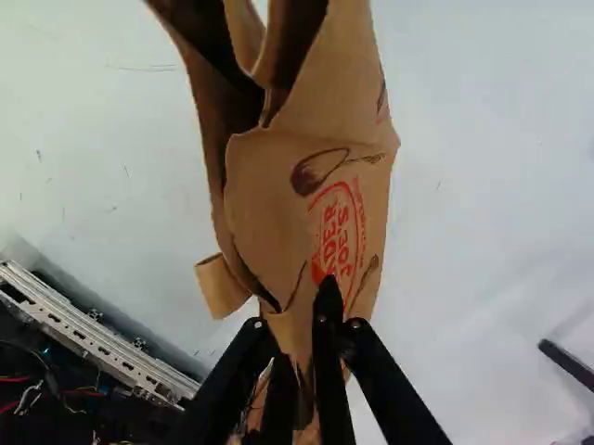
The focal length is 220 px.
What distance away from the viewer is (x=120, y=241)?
415mm

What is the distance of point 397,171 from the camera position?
383 millimetres

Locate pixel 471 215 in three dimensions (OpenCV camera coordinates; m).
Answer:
(0.305, -0.030, 0.405)

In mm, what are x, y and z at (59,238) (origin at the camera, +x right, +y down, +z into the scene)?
(-474, 13, 412)

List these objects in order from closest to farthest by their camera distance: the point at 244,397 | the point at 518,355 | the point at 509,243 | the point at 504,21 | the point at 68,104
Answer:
the point at 244,397 → the point at 504,21 → the point at 68,104 → the point at 509,243 → the point at 518,355

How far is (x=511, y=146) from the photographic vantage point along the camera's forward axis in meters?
0.366

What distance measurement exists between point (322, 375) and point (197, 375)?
565mm

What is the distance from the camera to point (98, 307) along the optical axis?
0.456 metres

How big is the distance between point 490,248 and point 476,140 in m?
0.210

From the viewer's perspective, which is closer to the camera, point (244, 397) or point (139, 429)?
point (244, 397)

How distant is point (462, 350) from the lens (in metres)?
0.507

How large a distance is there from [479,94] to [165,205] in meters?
0.556

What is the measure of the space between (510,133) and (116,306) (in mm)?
812

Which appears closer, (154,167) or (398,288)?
(154,167)

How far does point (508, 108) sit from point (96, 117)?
67.0 cm

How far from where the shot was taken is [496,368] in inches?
20.73

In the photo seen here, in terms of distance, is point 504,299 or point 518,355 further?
point 518,355

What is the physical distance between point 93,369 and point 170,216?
320mm

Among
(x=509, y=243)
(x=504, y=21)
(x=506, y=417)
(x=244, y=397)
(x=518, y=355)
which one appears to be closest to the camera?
(x=244, y=397)

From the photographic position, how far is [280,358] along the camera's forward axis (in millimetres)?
105

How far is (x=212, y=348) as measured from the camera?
495 millimetres

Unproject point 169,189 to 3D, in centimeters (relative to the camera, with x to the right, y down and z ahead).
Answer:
(-24.2, -7.4, 38.7)

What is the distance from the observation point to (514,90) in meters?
0.339
